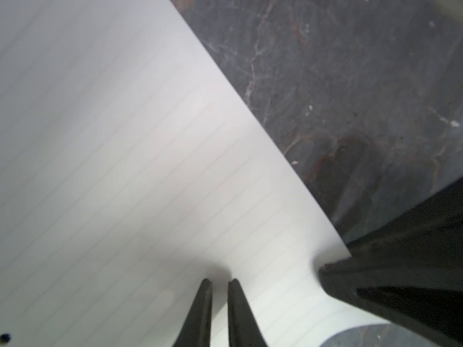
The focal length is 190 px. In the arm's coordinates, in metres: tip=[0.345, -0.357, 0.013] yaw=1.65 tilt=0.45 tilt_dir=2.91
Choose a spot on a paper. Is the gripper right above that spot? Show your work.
Paper: pixel (123, 187)
Spot straight below the gripper: (219, 280)
Offset right in the image: about -0.045 m
Offset up in the image: about 0.046 m
Image right, in the arm's axes = (cos(yaw), sin(yaw)) = (cos(1.65), sin(1.65)) = (-0.079, 0.997)
Image up, in the arm's axes = (-sin(yaw), cos(yaw)) = (-0.997, -0.079)
Move = offset right * image right + offset up * image up = -0.045 * (-0.079, 0.997) + 0.046 * (-0.997, -0.079) = (-0.042, -0.048) m
New position = tip + move = (0.345, -0.357) + (-0.042, -0.048) = (0.303, -0.405) m
Distance to move = sqrt((-0.042)^2 + (-0.048)^2) = 0.064 m
Lined up (within 0.02 m)? 0.064 >= 0.02, so no
